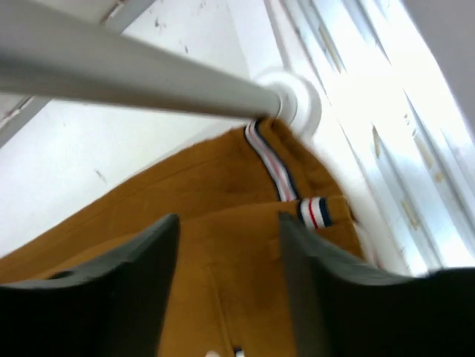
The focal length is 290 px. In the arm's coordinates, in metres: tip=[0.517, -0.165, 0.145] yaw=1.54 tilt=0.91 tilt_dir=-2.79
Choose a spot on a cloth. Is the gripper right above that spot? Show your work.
Cloth: at (228, 185)
Where the gripper would land: (292, 196)
Error right in the image ≈ -0.055 m
Error up in the image ≈ 0.009 m
Image right, in the arm's axes = (cos(yaw), sin(yaw)) = (cos(1.54), sin(1.54)) = (0.031, 1.000)
Image up, in the arm's axes = (-sin(yaw), cos(yaw)) = (-1.000, 0.031)
Move = error right * image right + error up * image up = -0.055 * (0.031, 1.000) + 0.009 * (-1.000, 0.031) = (-0.011, -0.055) m
New position = tip + move = (0.517, -0.165) + (-0.011, -0.055) = (0.506, -0.220) m
Length of the move = sqrt((-0.011)^2 + (-0.055)^2) = 0.056 m
Lined up (within 0.02 m)? 0.056 >= 0.02, so no
